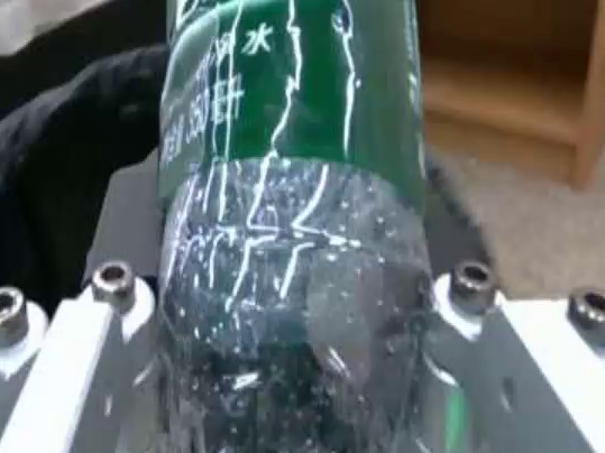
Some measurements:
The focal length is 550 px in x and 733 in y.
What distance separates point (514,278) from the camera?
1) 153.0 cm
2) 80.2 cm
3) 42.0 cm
2)

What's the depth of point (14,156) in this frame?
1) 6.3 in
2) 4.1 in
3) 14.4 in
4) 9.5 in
4)

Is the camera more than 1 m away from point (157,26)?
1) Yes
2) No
2)

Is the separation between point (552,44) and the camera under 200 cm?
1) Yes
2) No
1)

